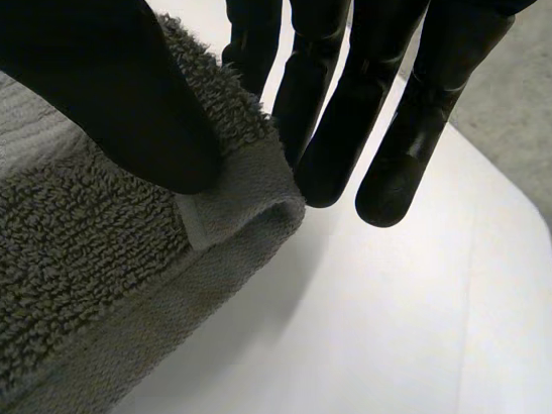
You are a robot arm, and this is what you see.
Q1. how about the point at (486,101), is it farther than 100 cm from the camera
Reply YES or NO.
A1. NO

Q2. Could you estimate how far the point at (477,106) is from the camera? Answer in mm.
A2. Approximately 529 mm.

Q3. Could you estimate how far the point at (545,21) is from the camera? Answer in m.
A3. The point at (545,21) sits about 0.461 m away.

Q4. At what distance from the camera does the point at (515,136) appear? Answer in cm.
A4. It's roughly 52.5 cm from the lens.

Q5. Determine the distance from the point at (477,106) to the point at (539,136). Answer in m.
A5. Somewhere around 0.083 m.

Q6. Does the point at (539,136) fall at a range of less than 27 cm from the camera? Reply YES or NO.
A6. NO

